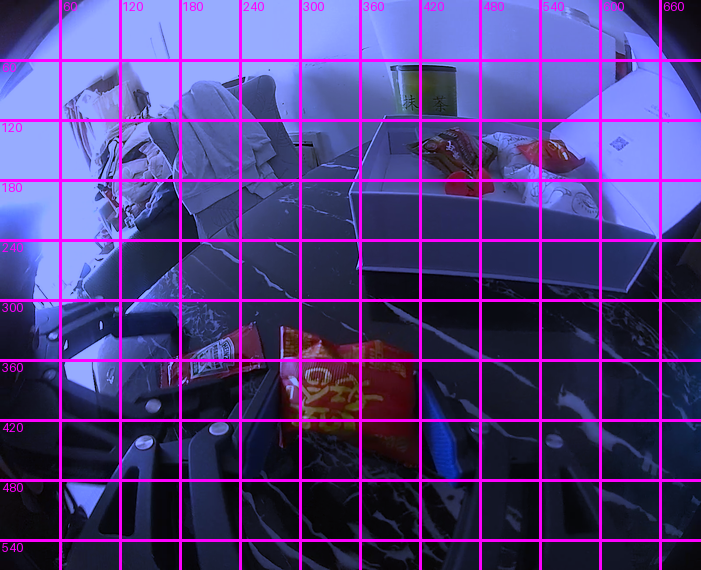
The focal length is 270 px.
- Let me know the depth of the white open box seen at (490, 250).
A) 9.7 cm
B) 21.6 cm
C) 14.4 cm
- C)
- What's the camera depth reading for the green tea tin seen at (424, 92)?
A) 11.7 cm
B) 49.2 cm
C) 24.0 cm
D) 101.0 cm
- C)
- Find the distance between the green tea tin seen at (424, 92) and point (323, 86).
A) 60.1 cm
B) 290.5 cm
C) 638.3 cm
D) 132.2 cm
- A)
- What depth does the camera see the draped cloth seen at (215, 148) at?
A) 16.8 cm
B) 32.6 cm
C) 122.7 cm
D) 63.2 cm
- D)
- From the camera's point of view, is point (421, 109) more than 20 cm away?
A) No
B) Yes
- B)
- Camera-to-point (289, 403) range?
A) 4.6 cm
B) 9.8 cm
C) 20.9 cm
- B)
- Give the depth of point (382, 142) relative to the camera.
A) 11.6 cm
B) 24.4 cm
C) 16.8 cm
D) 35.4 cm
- B)
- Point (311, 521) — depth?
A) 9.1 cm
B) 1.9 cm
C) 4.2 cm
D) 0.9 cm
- A)
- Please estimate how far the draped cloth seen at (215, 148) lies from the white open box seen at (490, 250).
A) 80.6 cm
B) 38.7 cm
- A)
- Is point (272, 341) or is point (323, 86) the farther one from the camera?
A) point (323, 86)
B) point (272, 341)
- A)
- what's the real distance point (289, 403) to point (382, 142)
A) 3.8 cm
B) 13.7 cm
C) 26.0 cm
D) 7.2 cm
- C)
